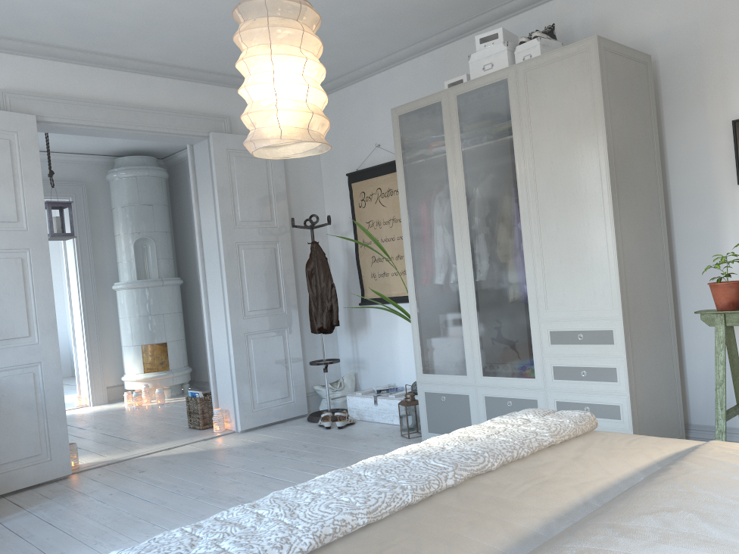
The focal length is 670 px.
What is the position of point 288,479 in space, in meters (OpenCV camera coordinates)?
(-0.46, 1.15, 3.80)

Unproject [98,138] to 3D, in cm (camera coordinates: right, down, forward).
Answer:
(-279, -142, 693)

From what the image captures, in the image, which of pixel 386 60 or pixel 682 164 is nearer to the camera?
pixel 682 164

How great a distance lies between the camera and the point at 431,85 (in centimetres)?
507

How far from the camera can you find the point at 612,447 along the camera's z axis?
1855mm

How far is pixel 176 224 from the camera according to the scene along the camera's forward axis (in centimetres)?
824

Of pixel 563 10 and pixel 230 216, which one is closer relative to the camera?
pixel 563 10

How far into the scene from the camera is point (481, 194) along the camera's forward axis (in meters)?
6.71

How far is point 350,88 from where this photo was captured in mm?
5709

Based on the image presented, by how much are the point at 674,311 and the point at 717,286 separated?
27.6 inches

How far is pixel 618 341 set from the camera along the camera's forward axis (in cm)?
333

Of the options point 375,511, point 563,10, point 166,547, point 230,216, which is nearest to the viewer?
point 166,547

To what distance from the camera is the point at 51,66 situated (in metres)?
4.51

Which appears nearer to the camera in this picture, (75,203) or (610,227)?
(610,227)

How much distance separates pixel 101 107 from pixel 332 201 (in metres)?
2.06

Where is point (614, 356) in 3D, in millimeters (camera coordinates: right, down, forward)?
(1227, 401, 3354)

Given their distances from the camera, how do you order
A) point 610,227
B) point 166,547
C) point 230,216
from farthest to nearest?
point 230,216 > point 610,227 > point 166,547

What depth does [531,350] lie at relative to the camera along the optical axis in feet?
20.8

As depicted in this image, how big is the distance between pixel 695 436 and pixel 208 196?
12.5 ft

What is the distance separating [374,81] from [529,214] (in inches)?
93.6

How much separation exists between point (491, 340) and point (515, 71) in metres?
3.06

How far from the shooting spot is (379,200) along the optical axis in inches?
216

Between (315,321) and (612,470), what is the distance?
12.8 ft
